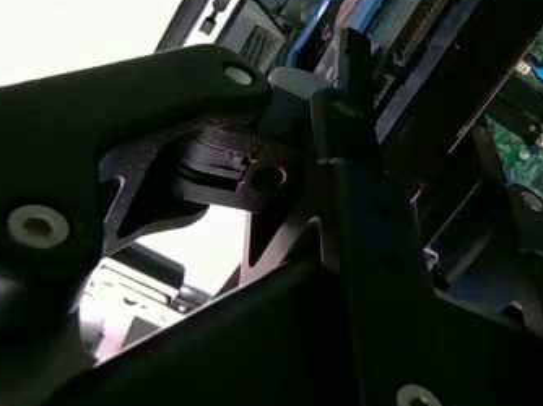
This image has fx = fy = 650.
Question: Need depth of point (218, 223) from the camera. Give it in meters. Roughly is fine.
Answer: ~0.39 m

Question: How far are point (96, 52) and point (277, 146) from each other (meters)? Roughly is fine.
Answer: ~0.43 m

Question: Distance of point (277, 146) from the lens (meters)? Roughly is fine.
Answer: ~0.11 m

